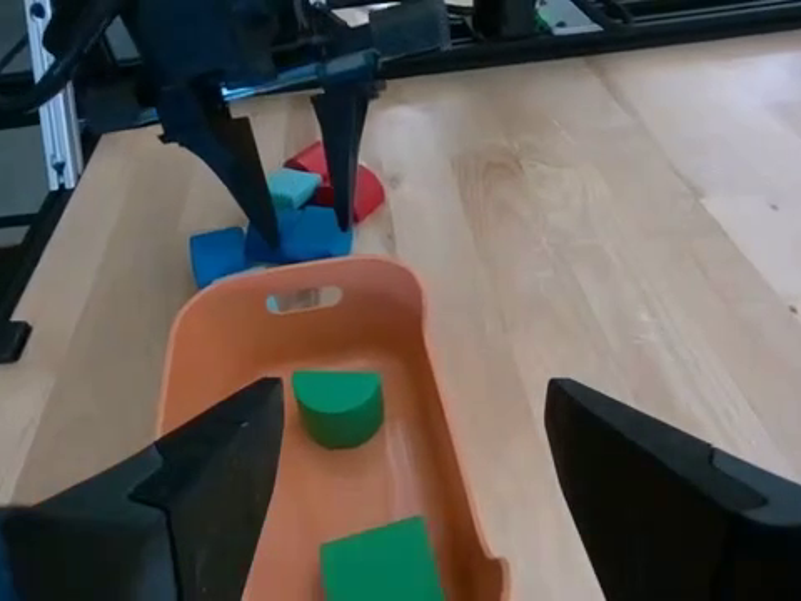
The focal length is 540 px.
Operator: If the gripper always grabs whichever remaining object is closest to the camera, would it grab the green half-round block at (339, 394) earlier than the light blue block at (291, 184)?
Robot: yes
Operator: Would an on-camera flash light the green half-round block at (339, 394) less strongly than the light blue block at (291, 184)?
Robot: no
